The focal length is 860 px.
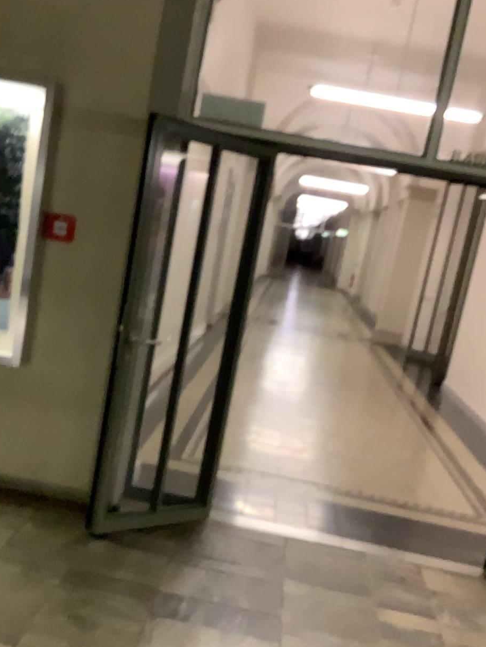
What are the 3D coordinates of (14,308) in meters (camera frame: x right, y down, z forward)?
(-1.22, -0.08, 4.53)

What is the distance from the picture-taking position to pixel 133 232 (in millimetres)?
4402

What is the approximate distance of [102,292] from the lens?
460 centimetres

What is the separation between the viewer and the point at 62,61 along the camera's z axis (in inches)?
176

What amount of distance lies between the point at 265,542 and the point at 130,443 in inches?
38.0

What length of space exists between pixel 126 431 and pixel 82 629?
46.8 inches

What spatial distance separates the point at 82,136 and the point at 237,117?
37.9 inches

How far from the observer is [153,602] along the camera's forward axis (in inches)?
145

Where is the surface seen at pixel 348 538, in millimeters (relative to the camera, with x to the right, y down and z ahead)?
(610, 1241, 4887)

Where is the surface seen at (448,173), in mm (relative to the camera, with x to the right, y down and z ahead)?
(1097, -802, 4706)

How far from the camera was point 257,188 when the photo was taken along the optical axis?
485 centimetres

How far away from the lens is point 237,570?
4.21 metres

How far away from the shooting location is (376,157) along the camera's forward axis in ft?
15.1

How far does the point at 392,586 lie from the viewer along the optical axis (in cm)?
435

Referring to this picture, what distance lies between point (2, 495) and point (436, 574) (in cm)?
242

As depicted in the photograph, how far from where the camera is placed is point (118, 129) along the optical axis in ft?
14.8
